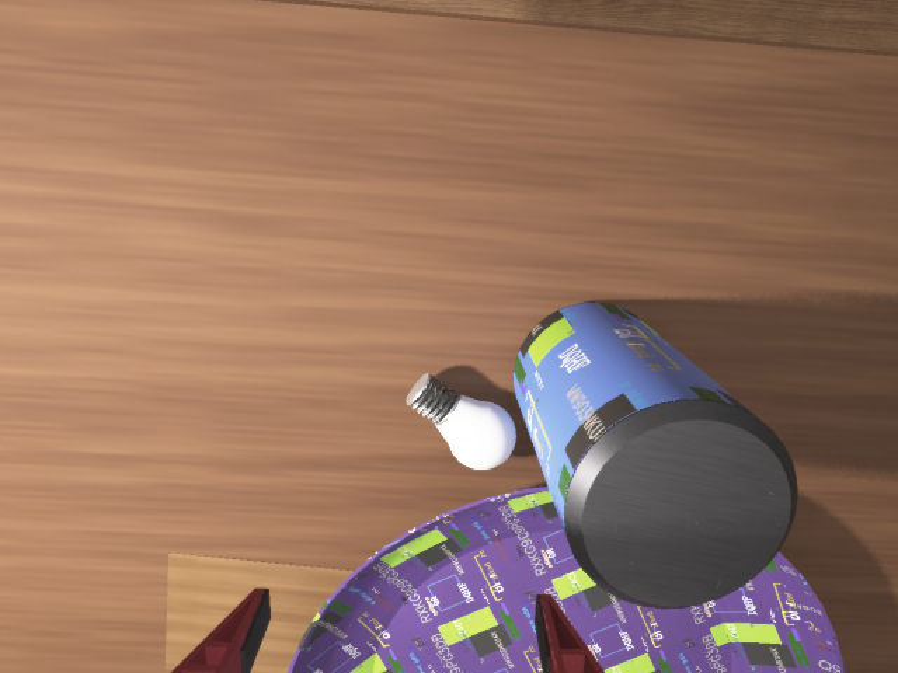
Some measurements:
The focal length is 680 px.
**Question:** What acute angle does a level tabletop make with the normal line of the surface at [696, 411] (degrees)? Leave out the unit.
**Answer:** 45

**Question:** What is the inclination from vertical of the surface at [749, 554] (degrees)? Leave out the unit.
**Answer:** 90

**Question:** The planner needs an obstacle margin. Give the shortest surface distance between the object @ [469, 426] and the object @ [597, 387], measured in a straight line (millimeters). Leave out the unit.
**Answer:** 5

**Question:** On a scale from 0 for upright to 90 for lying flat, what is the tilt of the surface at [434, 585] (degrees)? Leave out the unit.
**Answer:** 89

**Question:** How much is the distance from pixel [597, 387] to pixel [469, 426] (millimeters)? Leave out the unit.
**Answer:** 86

